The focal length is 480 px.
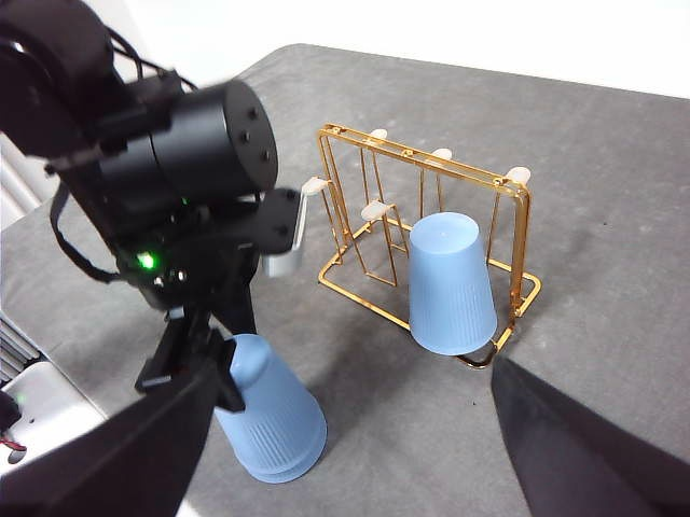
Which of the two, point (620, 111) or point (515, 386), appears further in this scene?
point (620, 111)

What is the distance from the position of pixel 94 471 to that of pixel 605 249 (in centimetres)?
55.8

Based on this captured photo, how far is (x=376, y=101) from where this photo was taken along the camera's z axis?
0.849 meters

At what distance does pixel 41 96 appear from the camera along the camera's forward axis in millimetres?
222

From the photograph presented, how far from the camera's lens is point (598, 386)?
17.04 inches

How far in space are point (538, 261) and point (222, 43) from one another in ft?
3.431

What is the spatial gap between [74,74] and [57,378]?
0.463 meters

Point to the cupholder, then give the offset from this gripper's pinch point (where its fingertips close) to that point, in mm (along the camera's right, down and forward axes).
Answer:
(356, 140), offset (2, -141, 342)

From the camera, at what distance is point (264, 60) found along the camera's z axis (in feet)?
3.484

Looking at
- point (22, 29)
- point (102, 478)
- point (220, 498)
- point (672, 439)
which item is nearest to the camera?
point (102, 478)

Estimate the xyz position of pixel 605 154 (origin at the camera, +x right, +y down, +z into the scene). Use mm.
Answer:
(328, -134, 638)

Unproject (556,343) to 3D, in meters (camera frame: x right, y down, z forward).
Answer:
(0.195, 0.083, 0.469)

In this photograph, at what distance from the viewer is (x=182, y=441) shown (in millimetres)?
102

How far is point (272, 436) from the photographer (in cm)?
37.5

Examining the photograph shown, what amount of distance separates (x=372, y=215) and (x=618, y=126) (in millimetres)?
442

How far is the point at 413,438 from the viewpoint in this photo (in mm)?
434

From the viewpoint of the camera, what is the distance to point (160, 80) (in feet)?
0.831

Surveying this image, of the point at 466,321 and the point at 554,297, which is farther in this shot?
the point at 554,297
